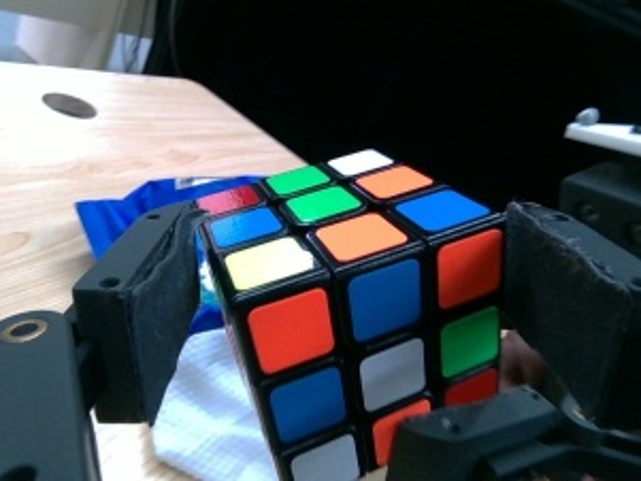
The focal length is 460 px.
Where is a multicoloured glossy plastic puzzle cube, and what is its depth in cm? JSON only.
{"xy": [356, 252], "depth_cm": 8.5}
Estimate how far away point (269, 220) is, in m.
0.100
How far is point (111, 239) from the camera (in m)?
0.268
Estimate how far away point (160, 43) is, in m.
1.421
